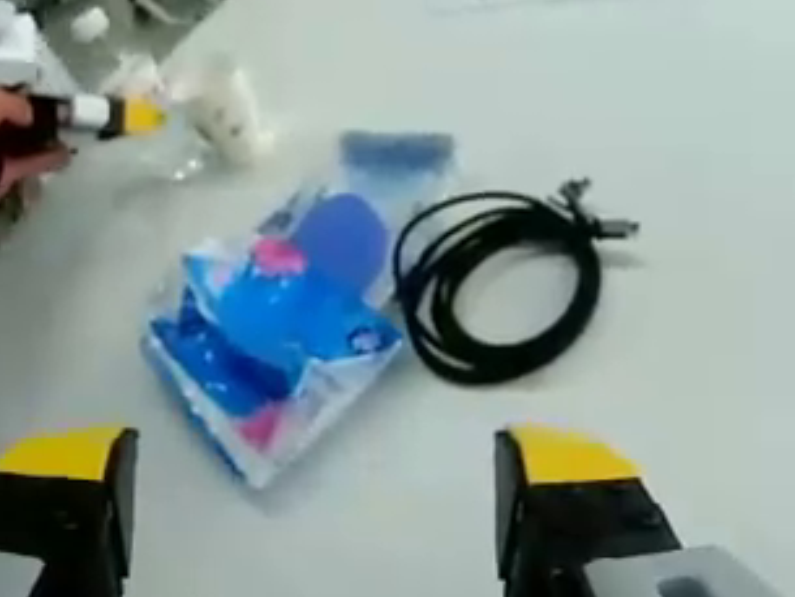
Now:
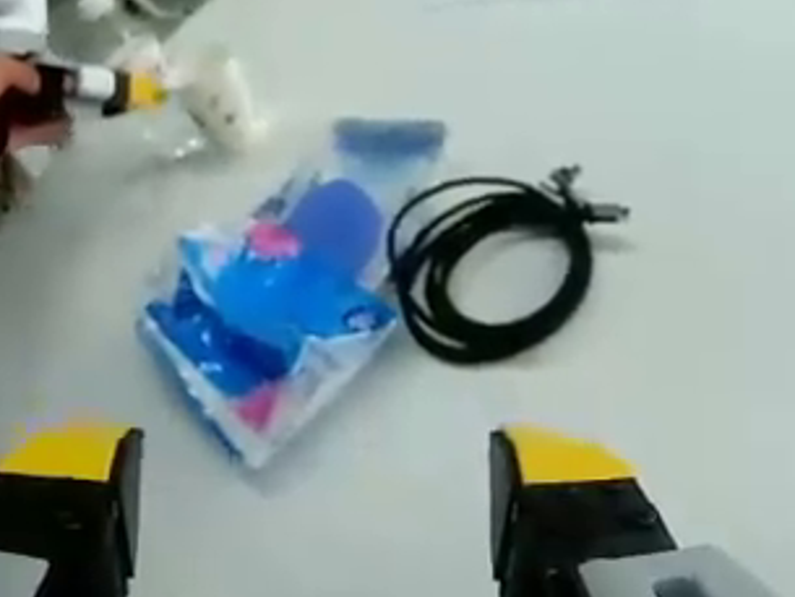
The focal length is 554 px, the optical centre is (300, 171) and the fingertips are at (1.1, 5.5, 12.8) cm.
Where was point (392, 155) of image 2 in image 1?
[398, 168]
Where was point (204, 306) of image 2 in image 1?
[208, 324]
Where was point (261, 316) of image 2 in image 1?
[265, 335]
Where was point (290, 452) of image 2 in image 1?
[293, 473]
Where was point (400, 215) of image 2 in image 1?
[406, 230]
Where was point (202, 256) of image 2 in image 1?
[205, 274]
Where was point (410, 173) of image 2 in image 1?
[417, 187]
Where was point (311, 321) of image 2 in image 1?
[315, 341]
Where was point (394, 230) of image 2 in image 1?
[401, 247]
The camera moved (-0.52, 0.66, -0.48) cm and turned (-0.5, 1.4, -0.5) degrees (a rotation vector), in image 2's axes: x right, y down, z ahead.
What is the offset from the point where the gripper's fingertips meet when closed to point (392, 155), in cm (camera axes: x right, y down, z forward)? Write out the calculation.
Same point in image 1: (398, 168)
Lens distortion: small
Without the rotation = (398, 168) rotated by (0.5, -1.4, 0.5) degrees = (384, 164)
Disparity in y = 164 - 155 = 9 px, too small to triangulate
Depth ≈ 36.5 cm
Right of the camera = (x - centre x) · depth / focal length = (392 - 300) · 36.5 / 554 = 6.1 cm
Down from the camera = (y - centre y) · depth / focal length = (155 - 171) · 36.5 / 554 = -1.1 cm
Offset = (right, down, depth) - fingertips = (6.1, -1.1, 36.5) - (1.1, 5.5, 12.8) = (5.0, -6.6, 23.7) cm
If I closed now, would that point be between the fingertips? no
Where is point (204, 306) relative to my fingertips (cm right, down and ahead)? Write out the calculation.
Same point in image 1: (208, 324)
Lens distortion: too large to triangulate
Depth ≈ 29.6 cm
Right of the camera ≈ -5.3 cm
Down from the camera ≈ 7.5 cm
Offset = (right, down, depth) - fingertips = (-5.3, 7.5, 29.6) - (1.1, 5.5, 12.8) = (-6.4, 2.0, 16.8) cm
If I closed now, would that point be between the fingertips? no
